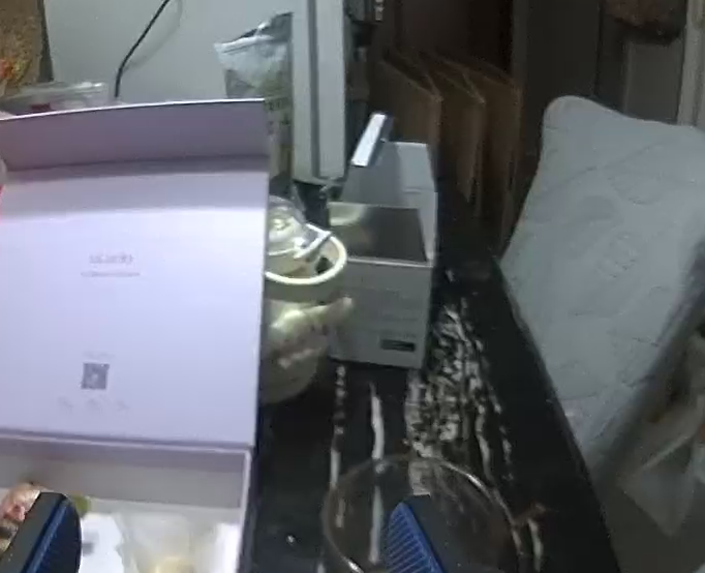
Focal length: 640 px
### Estimate the distance from the camera to the spot at pixel <261, 177>. Give it in cm. Answer in JSON.
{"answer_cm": 46.5}

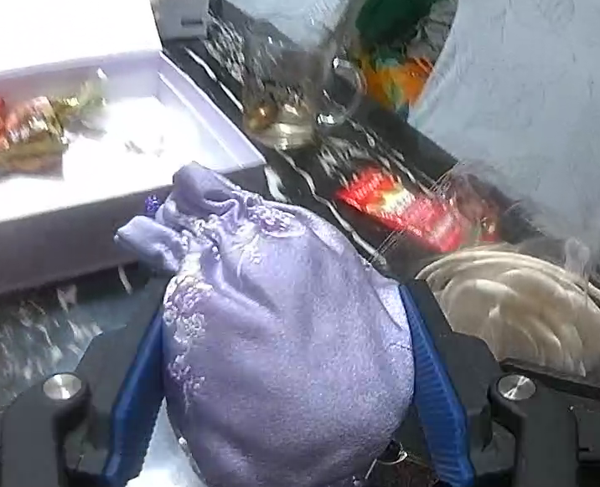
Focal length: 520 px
### Estimate the distance from the camera to the spot at pixel <26, 105>. Give it in cm. Answer in JSON.
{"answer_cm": 38.8}

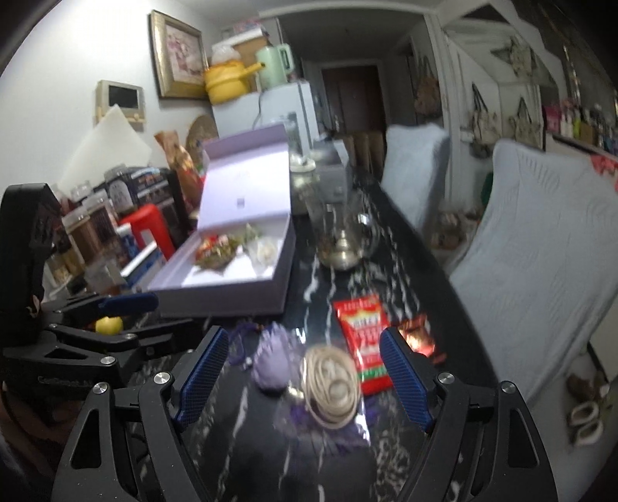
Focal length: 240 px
### Estimate the distance from the camera to the spot at pixel <330, 329>. Give it in cm. Answer in JSON.
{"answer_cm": 27.9}

